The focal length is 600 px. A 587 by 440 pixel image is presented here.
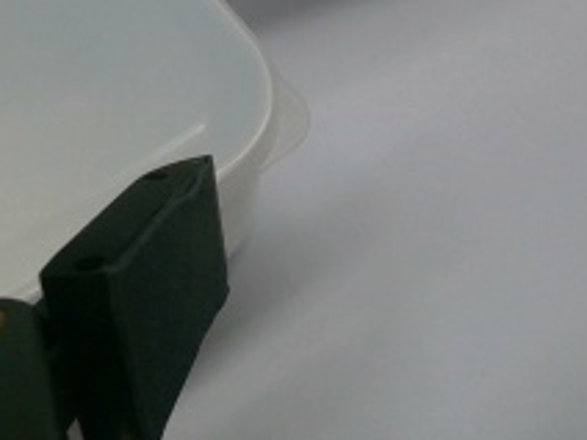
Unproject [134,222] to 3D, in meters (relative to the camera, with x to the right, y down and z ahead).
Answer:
(-0.021, 0.000, 0.085)

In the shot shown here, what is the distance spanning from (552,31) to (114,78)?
0.18 meters

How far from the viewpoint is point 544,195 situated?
20.8 centimetres

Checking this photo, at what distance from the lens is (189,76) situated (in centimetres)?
21.5

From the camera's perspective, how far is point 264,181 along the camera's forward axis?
0.20 metres

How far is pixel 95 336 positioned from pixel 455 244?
0.470 ft

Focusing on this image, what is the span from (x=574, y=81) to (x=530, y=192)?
6.2 cm

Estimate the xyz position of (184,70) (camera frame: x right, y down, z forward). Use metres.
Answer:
(-0.037, -0.052, 0.216)

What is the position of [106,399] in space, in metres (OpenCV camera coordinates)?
(-0.022, 0.022, 0.078)

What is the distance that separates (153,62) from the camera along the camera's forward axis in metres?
0.22

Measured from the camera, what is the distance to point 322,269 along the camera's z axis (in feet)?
0.62

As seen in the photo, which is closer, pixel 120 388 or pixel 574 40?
pixel 120 388

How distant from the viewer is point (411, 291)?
0.19m

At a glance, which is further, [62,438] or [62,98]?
[62,98]

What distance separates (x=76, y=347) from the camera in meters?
0.08

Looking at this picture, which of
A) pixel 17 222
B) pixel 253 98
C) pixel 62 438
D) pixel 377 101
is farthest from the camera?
pixel 377 101

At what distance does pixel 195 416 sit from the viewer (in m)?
0.17

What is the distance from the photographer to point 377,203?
200 millimetres

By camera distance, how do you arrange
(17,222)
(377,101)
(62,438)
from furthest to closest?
(377,101) > (17,222) > (62,438)

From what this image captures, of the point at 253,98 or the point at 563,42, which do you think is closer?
the point at 253,98

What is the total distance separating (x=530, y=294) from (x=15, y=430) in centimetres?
16.7

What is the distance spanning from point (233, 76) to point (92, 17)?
105 mm

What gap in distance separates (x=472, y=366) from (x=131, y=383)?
0.419 feet
